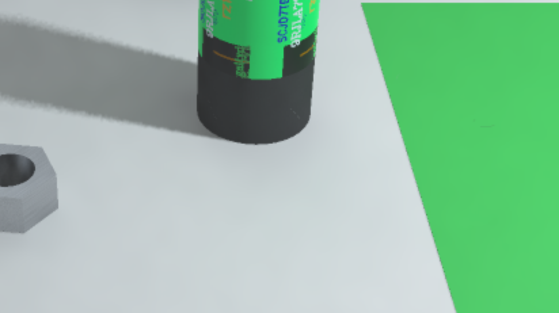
Measured from the camera, pixel <551, 121> is 64.8 cm away.
Relative to the camera, the nut at <12, 201> sits at a depth of 54.4 cm.
The estimated distance from pixel <551, 121> to the nut at <12, 201> is 28.7 cm.
In this image, the depth of pixel <255, 52> is roughly 58.4 cm.
